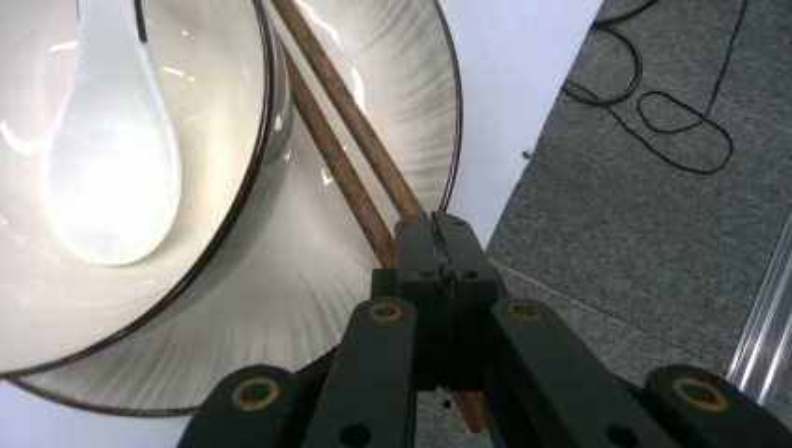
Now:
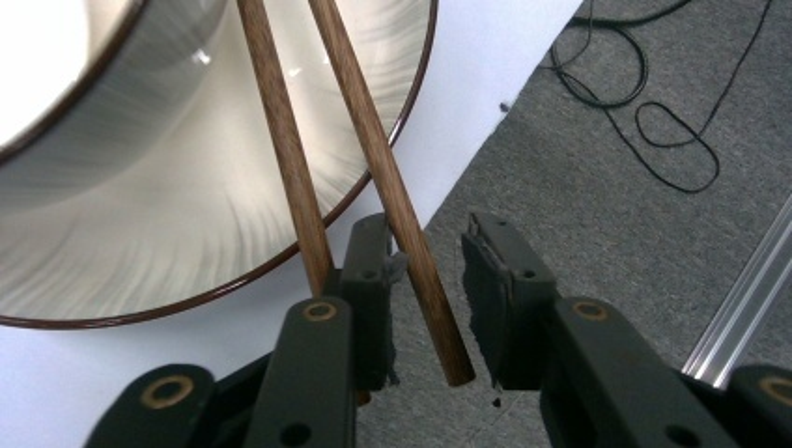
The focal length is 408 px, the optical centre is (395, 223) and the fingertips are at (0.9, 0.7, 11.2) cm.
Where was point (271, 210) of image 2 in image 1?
[342, 281]
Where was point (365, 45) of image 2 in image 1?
[395, 125]
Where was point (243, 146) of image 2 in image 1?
[308, 227]
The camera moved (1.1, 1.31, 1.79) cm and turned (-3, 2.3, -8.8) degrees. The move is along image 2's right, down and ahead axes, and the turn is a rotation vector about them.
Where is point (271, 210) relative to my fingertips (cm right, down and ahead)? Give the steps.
Same point in image 1: (342, 281)
Lens distortion: small
Corrected for the turn = (342, 281) rotated by (3, -2.3, 8.8) degrees = (319, 250)
Shift in x = 319 − 271 = 48 px
Pixels from centre = 319 − 395 = -76 px
Depth = (focal length × move right − pixels from centre × move ahead) ÷ shift = (408 × 1.1 − (-76) × 1.79) ÷ 48 = (448.8 − (-136.04)) ÷ 48 = 584.84 ÷ 48 = 12.2 cm
Right of the camera = (x − centre x) × depth ÷ focal length = (271 − 395) × 12.2 ÷ 408 = -3.7 cm
Down from the camera = (y − centre y) × depth ÷ focal length = (210 − 223) × 12.2 ÷ 408 = -0.4 cm
From the fingertips = (right, down, depth) − fingertips = (-3.7, -0.4, 12.2) − (0.9, 0.7, 11.2) = (-4.6, -1.1, 1.0) cm
Between the fingers? maybe
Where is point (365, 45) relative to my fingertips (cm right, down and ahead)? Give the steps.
Same point in image 1: (395, 125)
Lens distortion: small
Corrected for the turn = (395, 125) rotated by (3, -2.3, 8.8) degrees = (395, 102)
Shift in y = 102 − 45 = 57 px
Pixels from centre = 102 − 223 = -121 px
Depth = (focal length × move down − pixels from centre × move ahead) ÷ shift = (408 × 1.31 − (-121) × 1.79) ÷ 57 = (534.48 − (-216.59)) ÷ 57 = 751.07 ÷ 57 = 13.2 cm
Right of the camera = (x − centre x) × depth ÷ focal length = (365 − 395) × 13.2 ÷ 408 = -1.0 cm
Down from the camera = (y − centre y) × depth ÷ focal length = (45 − 223) × 13.2 ÷ 408 = -5.8 cm
From the fingertips = (right, down, depth) − fingertips = (-1.0, -5.8, 13.2) − (0.9, 0.7, 11.2) = (-1.9, -6.5, 2.0) cm
Between the fingers? no
